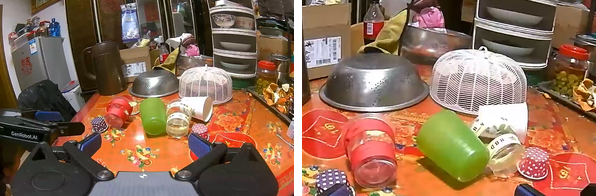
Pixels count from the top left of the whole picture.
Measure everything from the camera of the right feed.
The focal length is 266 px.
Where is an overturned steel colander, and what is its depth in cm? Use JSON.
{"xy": [374, 83], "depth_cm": 51.4}
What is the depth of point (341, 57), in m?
0.659
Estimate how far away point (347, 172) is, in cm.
34.2
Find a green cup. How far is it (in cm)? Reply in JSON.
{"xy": [452, 145], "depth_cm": 32.5}
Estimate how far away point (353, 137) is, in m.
0.314
